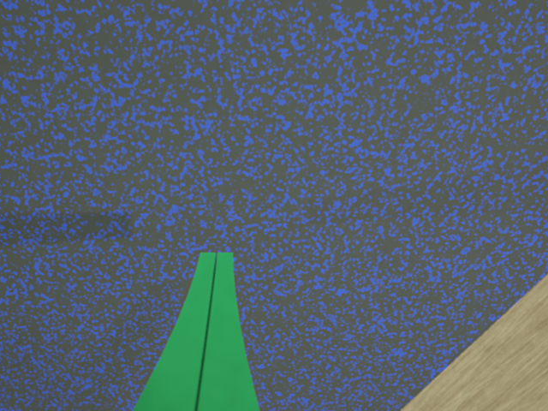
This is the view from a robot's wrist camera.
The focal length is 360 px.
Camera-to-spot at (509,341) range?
Around 1552 mm.

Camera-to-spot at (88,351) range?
Around 227 mm.

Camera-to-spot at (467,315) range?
Around 239 mm.

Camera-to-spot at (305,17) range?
Around 163 mm.

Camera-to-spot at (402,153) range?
Around 193 mm.

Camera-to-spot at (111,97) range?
Around 168 mm.

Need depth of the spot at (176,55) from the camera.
Around 164 mm.

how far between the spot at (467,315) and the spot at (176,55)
Around 232 mm.

